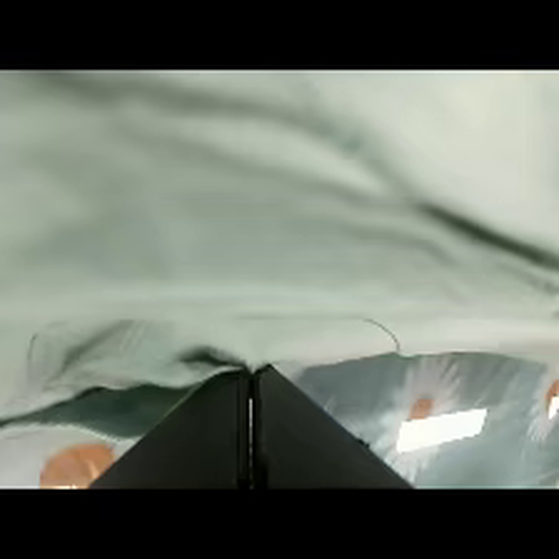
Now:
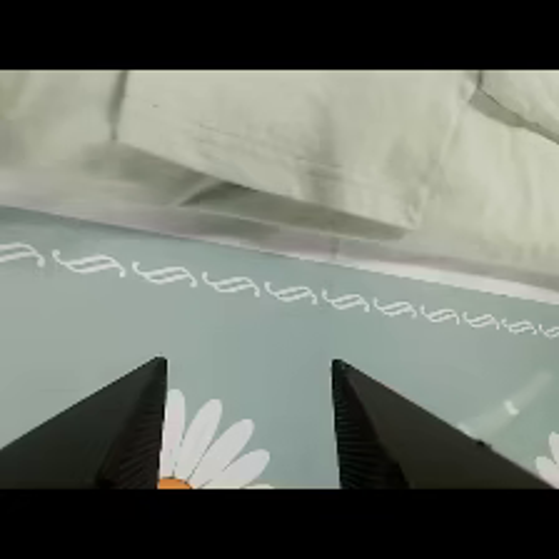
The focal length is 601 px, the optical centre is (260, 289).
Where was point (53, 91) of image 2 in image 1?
out of view
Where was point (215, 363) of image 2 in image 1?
[147, 325]
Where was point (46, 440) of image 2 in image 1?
on the gripper
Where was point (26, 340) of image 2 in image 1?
out of view
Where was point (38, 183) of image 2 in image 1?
out of view
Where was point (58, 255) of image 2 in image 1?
out of view
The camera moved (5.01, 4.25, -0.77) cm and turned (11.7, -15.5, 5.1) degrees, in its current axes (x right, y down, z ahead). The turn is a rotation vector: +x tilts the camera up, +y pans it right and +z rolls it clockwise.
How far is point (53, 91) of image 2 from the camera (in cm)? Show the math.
In image 1: out of view, so can't triangulate
Depth by eye: about 25.7 cm
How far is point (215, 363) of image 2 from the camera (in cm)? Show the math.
In image 1: (147, 325)
Lens distortion: small
Corrected for the turn = (147, 325) rotated by (-11.7, 15.5, -5.1) degrees = (320, 454)
Shift in x = 320 - 215 = 105 px
Pixels from centre = 320 - 260 = 60 px
Depth = (focal length * move right - pixels from centre * move ahead) / shift = (601 * 5.01 - 60 * (-0.77)) / 105 = (3011.01 - (-46.2)) / 105 = 3057.21 / 105 = 29.1 cm
